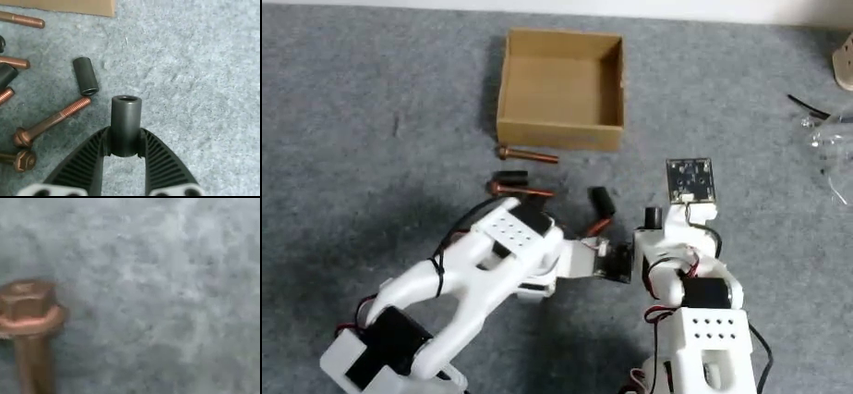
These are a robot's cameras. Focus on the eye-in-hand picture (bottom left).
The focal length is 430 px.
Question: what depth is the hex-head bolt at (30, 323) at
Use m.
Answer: 0.11 m.

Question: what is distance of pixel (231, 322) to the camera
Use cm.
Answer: 12 cm.

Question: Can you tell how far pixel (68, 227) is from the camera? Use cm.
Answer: 11 cm.

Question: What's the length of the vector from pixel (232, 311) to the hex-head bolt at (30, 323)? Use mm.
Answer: 52 mm.

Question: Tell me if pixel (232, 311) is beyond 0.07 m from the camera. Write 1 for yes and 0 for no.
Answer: 1

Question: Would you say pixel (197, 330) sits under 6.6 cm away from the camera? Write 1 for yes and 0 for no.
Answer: 0

